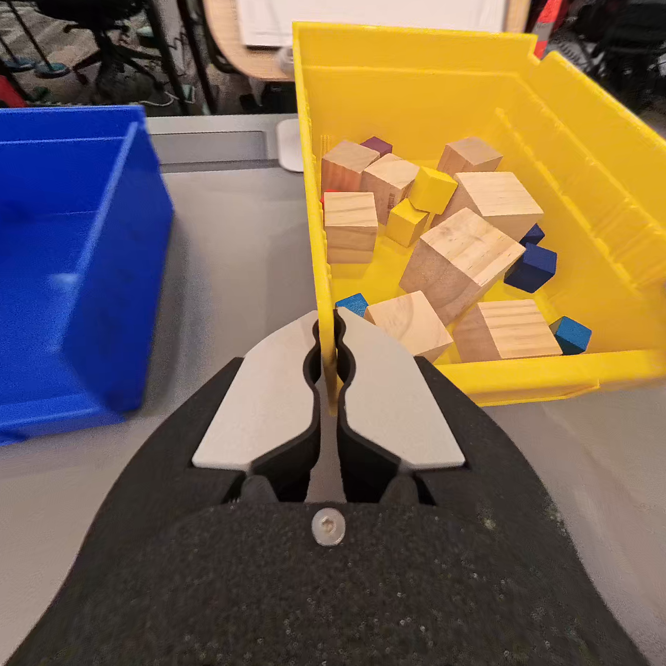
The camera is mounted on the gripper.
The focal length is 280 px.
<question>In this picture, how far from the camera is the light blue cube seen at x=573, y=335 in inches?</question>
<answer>about 7.4 inches</answer>
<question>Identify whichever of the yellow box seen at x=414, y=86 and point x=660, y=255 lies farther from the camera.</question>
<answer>the yellow box seen at x=414, y=86</answer>
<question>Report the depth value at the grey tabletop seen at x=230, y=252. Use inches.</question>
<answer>about 12.5 inches</answer>
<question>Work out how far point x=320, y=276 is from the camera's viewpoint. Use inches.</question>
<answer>about 4.5 inches</answer>
